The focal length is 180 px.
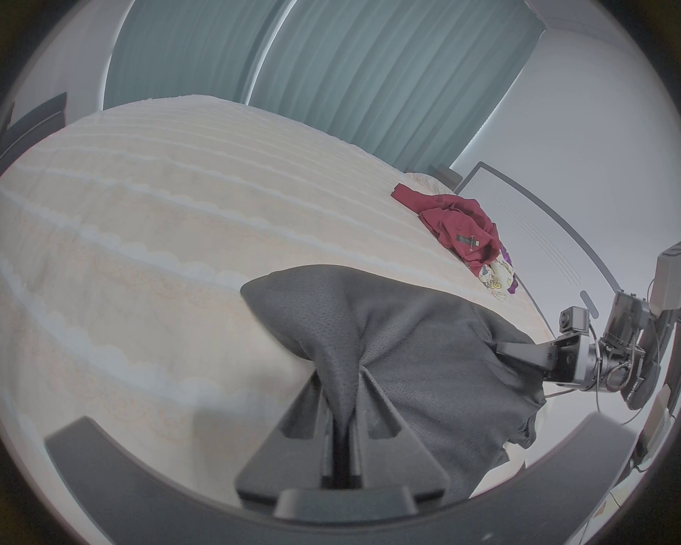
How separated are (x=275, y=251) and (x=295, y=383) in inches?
4.19

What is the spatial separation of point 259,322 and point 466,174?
71.28 inches

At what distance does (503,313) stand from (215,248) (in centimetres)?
55.1

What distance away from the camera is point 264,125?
0.481m

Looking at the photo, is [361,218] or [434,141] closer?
[361,218]

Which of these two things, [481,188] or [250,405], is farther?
[481,188]

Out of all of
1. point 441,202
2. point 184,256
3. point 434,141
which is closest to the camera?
point 184,256

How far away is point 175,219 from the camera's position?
0.122 metres

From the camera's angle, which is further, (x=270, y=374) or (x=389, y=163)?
(x=389, y=163)

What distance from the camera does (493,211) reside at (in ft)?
3.207

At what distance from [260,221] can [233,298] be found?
9.2 cm

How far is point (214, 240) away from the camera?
132 millimetres

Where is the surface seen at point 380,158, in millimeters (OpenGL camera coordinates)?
(343, 963, -1387)

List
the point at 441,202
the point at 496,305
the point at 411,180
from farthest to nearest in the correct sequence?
the point at 411,180 > the point at 441,202 > the point at 496,305

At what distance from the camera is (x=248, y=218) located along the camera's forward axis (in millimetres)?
166

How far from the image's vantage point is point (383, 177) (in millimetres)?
626

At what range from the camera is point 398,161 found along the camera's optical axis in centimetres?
142.0

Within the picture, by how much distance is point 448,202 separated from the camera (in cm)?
47.5

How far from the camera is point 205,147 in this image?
0.741 ft

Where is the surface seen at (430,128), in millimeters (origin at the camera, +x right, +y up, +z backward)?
(757, 1202, -1197)

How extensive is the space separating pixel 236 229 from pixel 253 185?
0.094m

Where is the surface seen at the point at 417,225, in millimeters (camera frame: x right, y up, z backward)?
(183, 112, -409)
